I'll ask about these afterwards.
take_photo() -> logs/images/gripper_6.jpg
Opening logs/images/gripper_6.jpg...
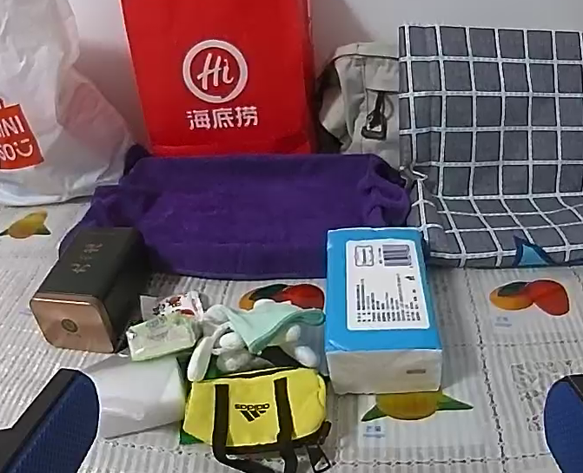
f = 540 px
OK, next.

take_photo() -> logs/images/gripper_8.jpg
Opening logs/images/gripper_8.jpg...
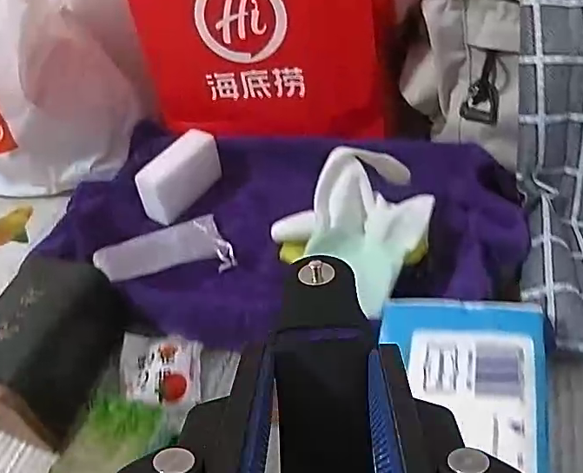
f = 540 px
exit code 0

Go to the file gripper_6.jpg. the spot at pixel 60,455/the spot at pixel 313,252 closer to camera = The spot at pixel 60,455.
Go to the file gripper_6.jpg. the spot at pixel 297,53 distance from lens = 63.7 centimeters.
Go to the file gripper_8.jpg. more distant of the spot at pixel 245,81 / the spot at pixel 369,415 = The spot at pixel 245,81.
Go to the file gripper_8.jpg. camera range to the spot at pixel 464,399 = 23.5 centimeters.
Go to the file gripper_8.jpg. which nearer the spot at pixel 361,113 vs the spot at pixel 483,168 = The spot at pixel 483,168.
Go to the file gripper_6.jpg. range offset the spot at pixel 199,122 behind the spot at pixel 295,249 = 16.3 centimeters.
